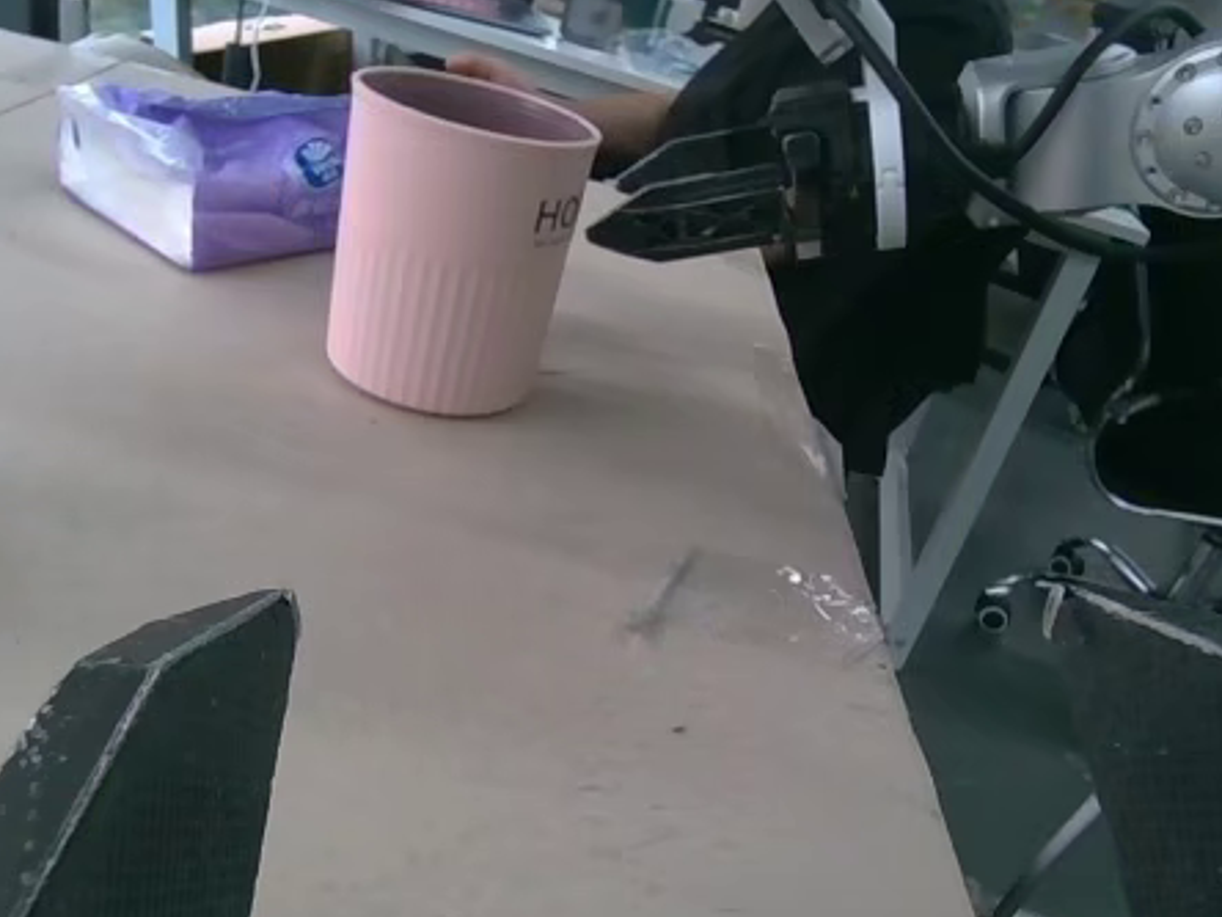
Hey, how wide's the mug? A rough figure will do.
71 mm.

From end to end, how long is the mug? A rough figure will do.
116 mm.

